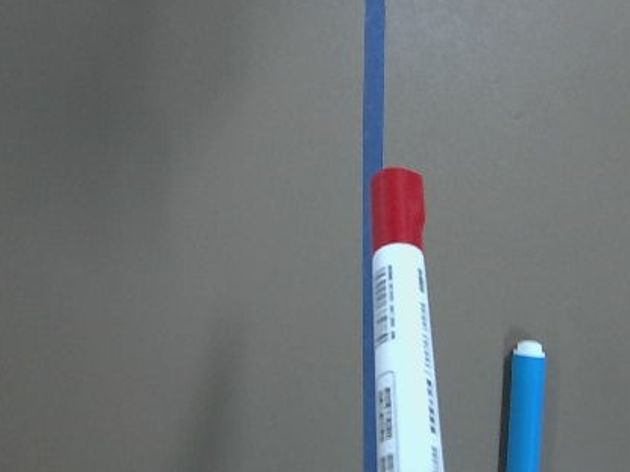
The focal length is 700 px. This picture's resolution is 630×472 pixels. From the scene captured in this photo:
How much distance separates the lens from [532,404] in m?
0.328

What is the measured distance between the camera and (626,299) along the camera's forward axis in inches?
13.83

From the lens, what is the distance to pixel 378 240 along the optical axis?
0.194 meters

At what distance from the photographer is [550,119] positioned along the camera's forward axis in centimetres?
35.2

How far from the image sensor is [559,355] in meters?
0.345

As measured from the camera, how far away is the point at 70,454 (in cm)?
31.3

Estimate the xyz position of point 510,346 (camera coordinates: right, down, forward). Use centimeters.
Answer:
(9.7, 5.5, 34.2)

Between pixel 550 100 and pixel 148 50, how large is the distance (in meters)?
0.198

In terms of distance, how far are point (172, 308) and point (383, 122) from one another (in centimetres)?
13.2

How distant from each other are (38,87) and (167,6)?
2.67 inches

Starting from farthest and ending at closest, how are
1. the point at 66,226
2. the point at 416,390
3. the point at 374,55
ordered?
the point at 374,55 > the point at 66,226 > the point at 416,390

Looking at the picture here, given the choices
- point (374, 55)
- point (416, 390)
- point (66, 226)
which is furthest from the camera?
point (374, 55)

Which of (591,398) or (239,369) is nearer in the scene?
(239,369)

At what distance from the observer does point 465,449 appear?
33.5cm

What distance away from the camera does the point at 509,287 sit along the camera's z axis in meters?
0.344

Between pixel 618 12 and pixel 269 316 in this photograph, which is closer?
pixel 269 316

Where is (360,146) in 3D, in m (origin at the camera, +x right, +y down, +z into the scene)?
(0.022, -0.043, 0.338)

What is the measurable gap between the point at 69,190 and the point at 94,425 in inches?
4.09

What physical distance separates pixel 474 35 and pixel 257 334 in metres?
0.182

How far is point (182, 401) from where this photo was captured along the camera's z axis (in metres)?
0.320

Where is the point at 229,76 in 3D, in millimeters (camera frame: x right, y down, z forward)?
(-39, -74, 332)

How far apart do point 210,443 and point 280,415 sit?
0.033m

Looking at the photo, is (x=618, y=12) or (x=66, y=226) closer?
(x=66, y=226)
